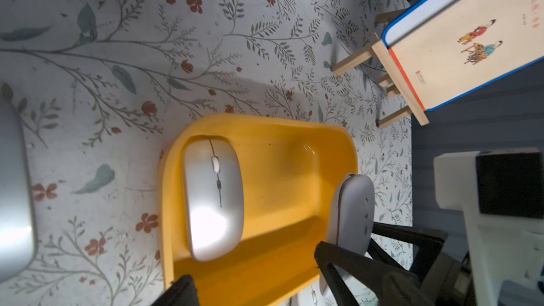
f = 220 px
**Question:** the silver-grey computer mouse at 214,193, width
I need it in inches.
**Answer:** 2.1 inches

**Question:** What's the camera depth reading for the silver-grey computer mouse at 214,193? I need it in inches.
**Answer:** 7.9 inches

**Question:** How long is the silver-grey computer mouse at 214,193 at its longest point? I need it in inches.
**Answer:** 4.1 inches

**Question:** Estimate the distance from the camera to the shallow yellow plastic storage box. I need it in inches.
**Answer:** 12.1 inches

